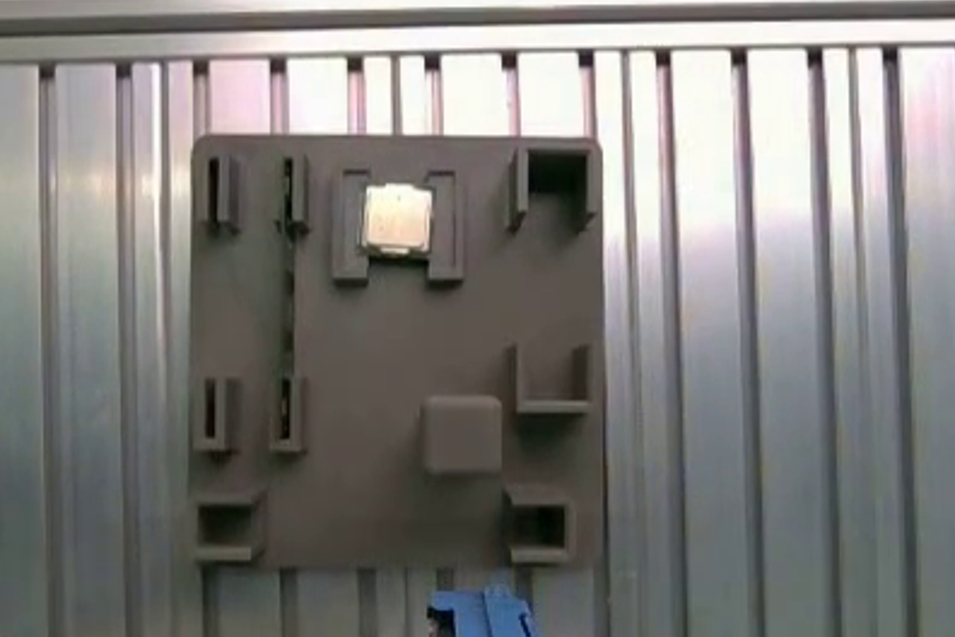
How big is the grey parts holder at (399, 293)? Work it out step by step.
Actual size ≈ 21.3 cm
Edge pixels: (397, 138), (397, 565)
Size in the image = 565 - 138 = 427 px
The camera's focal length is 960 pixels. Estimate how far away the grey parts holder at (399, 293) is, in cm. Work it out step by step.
Depth = focal length · actual size / size in the image = 960 · 21.3 / 427 = 47.9 cm
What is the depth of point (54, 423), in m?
0.482
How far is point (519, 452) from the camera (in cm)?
47.6
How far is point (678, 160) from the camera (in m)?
0.490
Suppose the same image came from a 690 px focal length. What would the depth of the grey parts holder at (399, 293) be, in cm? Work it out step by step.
Depth = focal length · actual size / size in the image = 690 · 21.3 / 427 = 34.4 cm
